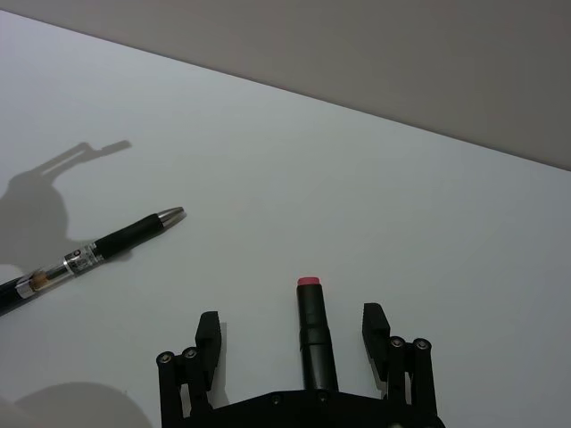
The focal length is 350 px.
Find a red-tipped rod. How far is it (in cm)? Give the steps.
Pixel: (319, 374)
Edge pixels: (299, 336), (330, 332)
Size in the image = sqrt((330 - 299)^2 + (336 - 332)^2) = 31 px
Physical size: about 1.5 cm
Distance = focal length * physical size / size in the image = 350 * 1.5 / 31 = 16.9 cm
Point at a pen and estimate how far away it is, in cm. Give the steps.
Pixel: (90, 256)
Edge pixels: (84, 246), (94, 266)
Size in the image = sqrt((94 - 84)^2 + (266 - 246)^2) = 22 px
Physical size: about 1.3 cm
Distance = focal length * physical size / size in the image = 350 * 1.3 / 22 = 20.7 cm
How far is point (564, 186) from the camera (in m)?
0.26
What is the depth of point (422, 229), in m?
0.24
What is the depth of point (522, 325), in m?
0.20
